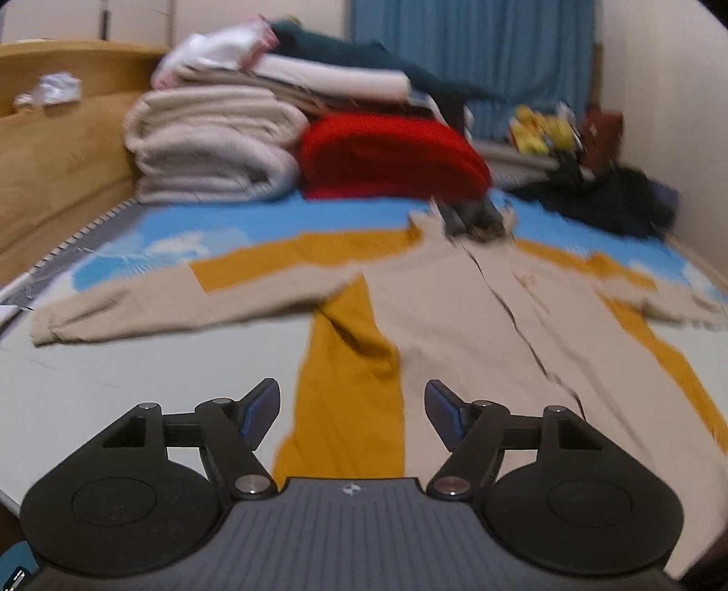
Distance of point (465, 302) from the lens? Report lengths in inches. I'd estimate 18.8 in.
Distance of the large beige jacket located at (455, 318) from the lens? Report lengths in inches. I'd estimate 17.3 in.
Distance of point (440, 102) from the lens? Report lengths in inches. I'd estimate 37.9 in.
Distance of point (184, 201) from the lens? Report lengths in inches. I'd estimate 35.5 in.
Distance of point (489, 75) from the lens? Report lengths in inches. I'd estimate 63.7 in.
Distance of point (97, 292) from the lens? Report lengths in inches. I'd estimate 17.6 in.
